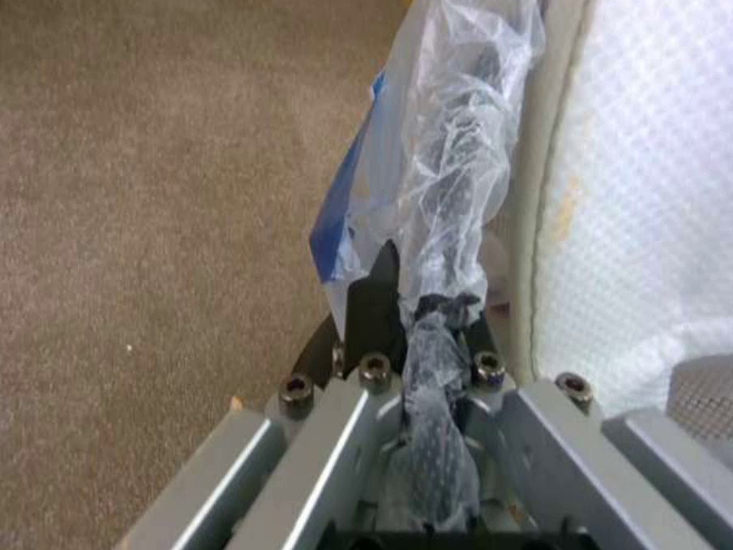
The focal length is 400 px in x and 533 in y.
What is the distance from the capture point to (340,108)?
0.595 metres

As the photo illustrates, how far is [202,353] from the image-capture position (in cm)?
39.0

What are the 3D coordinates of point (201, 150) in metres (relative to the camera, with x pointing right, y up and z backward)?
(-0.196, 0.112, -0.472)

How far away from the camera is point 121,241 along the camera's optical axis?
0.398 m

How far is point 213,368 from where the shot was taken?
1.277ft

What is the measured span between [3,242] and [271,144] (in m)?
0.280

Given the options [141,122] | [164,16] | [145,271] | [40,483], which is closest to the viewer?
[40,483]

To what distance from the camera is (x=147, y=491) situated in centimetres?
33.2

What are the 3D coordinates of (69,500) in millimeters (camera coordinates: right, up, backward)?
(-234, -134, -310)

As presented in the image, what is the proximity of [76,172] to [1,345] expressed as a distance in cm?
14.5

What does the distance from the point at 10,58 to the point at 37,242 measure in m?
0.174

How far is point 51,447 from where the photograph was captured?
31.8 centimetres

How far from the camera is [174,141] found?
46.2cm

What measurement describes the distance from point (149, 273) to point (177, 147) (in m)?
0.127

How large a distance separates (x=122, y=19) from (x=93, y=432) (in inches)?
15.07

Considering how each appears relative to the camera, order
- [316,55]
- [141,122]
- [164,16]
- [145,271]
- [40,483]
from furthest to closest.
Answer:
[316,55] > [164,16] > [141,122] > [145,271] > [40,483]

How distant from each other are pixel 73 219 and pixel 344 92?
0.379 m

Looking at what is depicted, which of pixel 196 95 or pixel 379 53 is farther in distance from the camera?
pixel 379 53

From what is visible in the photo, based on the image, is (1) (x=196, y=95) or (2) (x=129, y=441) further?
(1) (x=196, y=95)

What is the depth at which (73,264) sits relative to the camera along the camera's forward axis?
37.1cm

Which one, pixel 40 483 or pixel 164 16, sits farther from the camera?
pixel 164 16

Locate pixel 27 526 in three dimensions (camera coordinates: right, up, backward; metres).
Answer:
(-0.254, -0.142, -0.296)

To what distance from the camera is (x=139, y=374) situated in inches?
14.21
